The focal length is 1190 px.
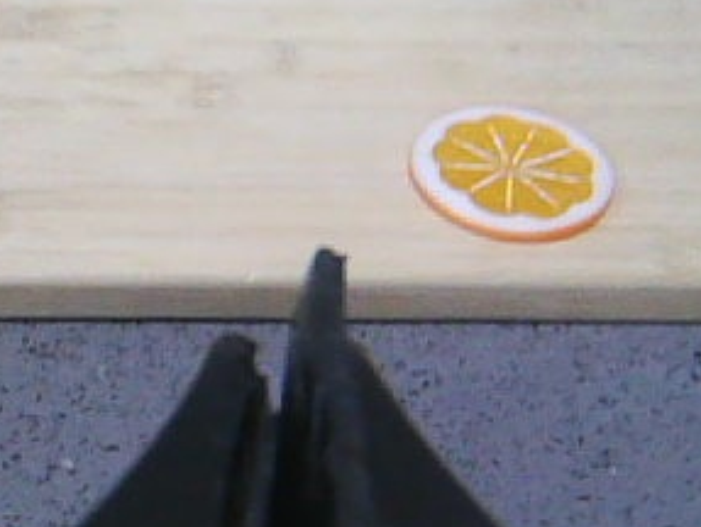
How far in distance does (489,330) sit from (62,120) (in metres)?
0.142

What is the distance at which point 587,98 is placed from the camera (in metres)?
0.379

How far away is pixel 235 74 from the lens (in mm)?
379

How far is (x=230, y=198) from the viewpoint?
337 millimetres

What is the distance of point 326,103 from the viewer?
0.370m

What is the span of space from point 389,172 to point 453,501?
0.262 metres

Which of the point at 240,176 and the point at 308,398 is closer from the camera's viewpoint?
the point at 308,398

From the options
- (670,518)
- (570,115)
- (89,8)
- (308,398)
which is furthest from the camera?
(89,8)

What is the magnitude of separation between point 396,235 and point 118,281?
7.6 cm

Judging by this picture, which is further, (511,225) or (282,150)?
(282,150)

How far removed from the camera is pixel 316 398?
111 mm

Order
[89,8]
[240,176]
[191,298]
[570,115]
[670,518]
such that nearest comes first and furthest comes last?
[670,518] → [191,298] → [240,176] → [570,115] → [89,8]

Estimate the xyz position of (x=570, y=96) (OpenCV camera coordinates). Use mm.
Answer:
(70, -53, 379)

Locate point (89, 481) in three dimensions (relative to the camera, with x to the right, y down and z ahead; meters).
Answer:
(-0.062, 0.051, 0.286)

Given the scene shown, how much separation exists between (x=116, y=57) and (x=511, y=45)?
0.432 ft

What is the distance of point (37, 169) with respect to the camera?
0.342 meters

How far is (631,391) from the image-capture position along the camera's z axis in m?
0.316

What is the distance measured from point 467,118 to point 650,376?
9.4 cm

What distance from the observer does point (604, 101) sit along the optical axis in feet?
1.240

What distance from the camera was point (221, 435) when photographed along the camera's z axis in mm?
103

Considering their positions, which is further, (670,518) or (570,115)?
(570,115)

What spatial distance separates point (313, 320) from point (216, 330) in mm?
200

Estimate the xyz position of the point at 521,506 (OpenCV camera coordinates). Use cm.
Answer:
(4.0, 5.6, 28.8)
